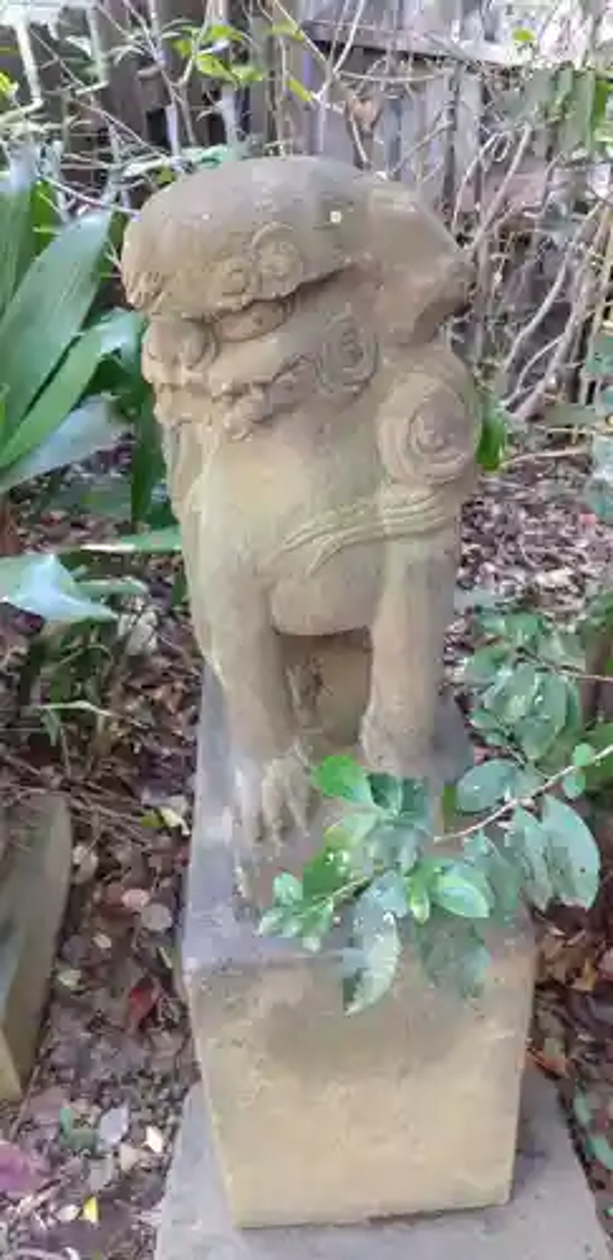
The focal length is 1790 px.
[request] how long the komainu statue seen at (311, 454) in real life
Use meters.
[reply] 0.5
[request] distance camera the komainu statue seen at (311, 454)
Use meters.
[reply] 1.4
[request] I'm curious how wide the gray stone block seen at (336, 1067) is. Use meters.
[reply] 0.4
